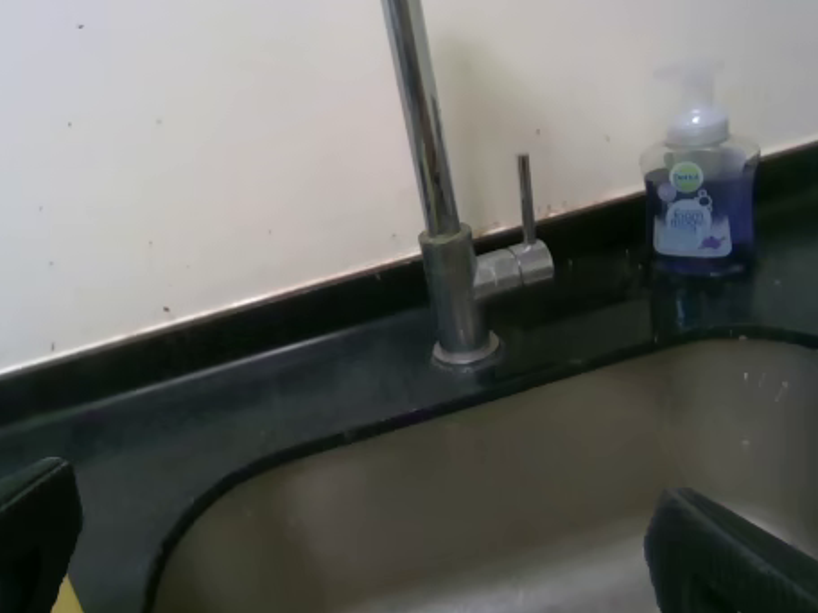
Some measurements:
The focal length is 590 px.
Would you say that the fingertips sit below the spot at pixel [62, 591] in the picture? no
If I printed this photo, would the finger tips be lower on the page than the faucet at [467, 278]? yes
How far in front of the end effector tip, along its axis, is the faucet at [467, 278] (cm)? roughly 31.0 cm
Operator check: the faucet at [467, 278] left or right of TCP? right
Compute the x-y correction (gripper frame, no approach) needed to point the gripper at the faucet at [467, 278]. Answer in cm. right 6.8 cm, down 11.0 cm
